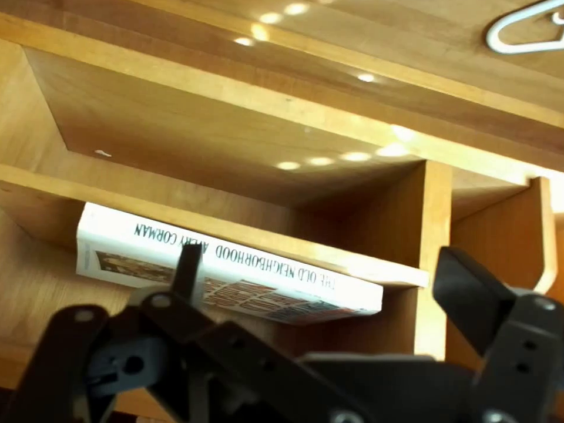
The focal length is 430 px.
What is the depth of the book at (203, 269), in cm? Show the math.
Actual size ≈ 17.6 cm
Edge pixels: (77, 236), (369, 314)
Apparent size = √((369 − 77)² + (314 − 236)²) = 302 px
Depth = focal length × actual size / apparent size = 430 × 17.6 / 302 = 25.1 cm
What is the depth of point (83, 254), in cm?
26.5
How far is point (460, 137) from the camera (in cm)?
46.4
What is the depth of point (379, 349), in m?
0.273
